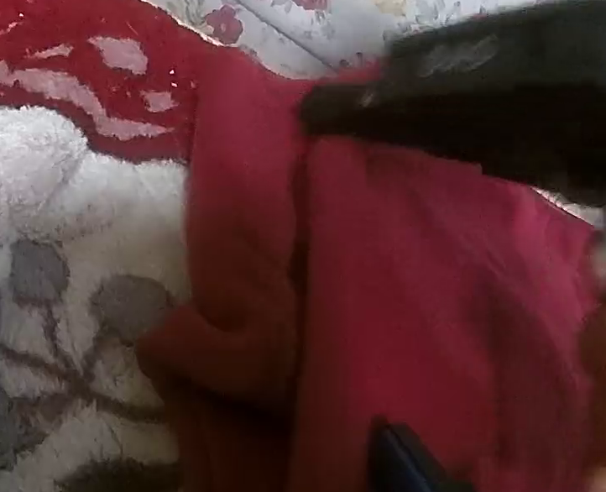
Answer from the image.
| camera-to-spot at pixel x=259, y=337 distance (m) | 0.123 |
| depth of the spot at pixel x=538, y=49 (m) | 0.089 |
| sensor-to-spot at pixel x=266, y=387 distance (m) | 0.121 |
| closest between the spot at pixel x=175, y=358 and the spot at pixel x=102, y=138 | spot at pixel x=175, y=358 |
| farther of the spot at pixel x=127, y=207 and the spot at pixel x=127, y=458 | spot at pixel x=127, y=207 |
